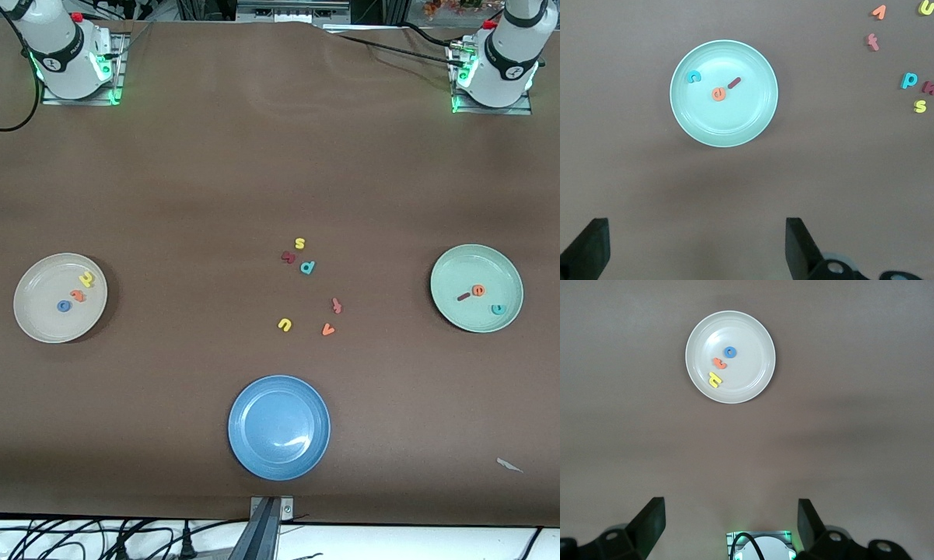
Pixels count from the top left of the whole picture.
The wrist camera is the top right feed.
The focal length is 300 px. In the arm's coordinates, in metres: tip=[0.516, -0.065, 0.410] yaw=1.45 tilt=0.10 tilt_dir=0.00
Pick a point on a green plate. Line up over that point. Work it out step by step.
Green plate: at (699, 128)
Where the gripper would land: (709, 104)
Gap right in the picture ≈ -0.019 m
Gap up in the picture ≈ -0.045 m
Picture right, in the arm's axes = (cos(yaw), sin(yaw)) = (cos(1.45), sin(1.45)) = (0.121, 0.993)
Picture up, in the arm's axes = (-sin(yaw), cos(yaw)) = (-0.993, 0.121)
Move = gap right × picture right + gap up × picture up = -0.019 × (0.121, 0.993) + (-0.045) × (-0.993, 0.121) = (0.042, -0.024) m
New position = tip + move = (0.516, -0.065) + (0.042, -0.024) = (0.558, -0.089) m
Length of the move = √(0.042² + (-0.024)²) = 0.048 m
Lined up already (within 0.02 m)? 0.048 ≥ 0.02, so no
